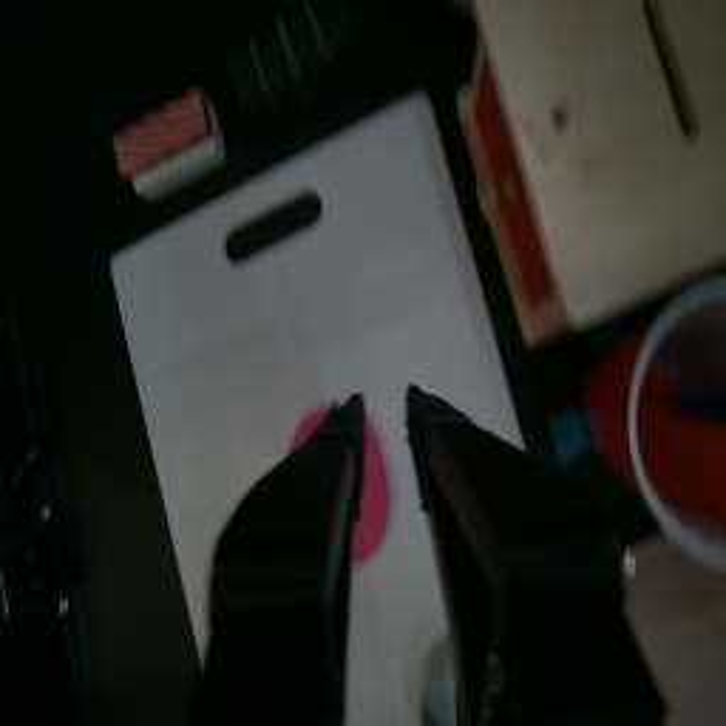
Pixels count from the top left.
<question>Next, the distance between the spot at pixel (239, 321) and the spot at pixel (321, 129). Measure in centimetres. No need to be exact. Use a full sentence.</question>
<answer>In the real scene, the spot at pixel (239, 321) and the spot at pixel (321, 129) are separated by 13 centimetres, point to point.</answer>
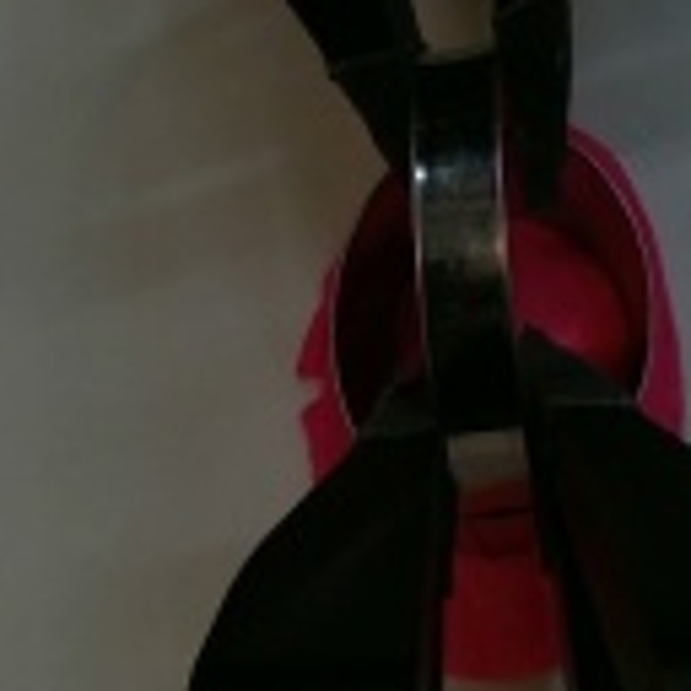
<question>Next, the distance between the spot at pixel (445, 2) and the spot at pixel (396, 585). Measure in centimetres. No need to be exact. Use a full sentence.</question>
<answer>In the real scene, the spot at pixel (445, 2) and the spot at pixel (396, 585) are separated by 12 centimetres, point to point.</answer>
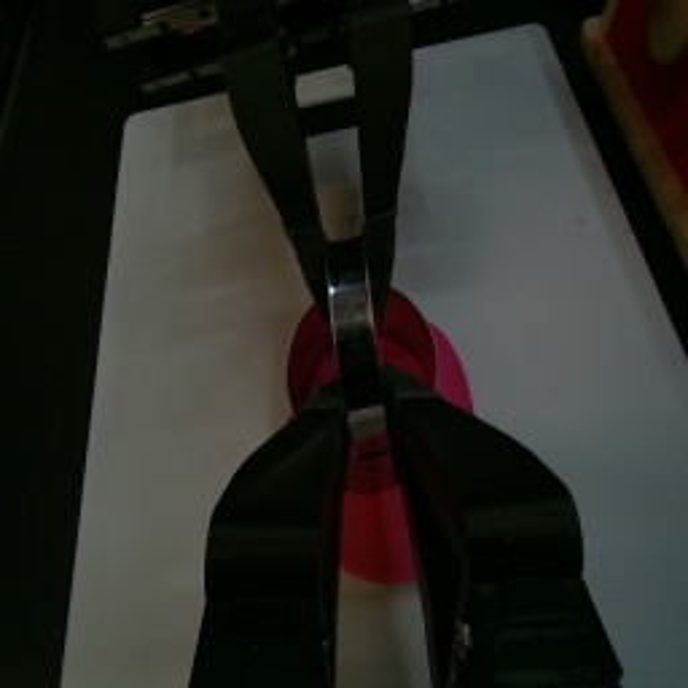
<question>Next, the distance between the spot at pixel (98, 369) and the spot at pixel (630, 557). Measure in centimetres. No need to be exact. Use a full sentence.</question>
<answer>In the real scene, the spot at pixel (98, 369) and the spot at pixel (630, 557) are separated by 25 centimetres, point to point.</answer>
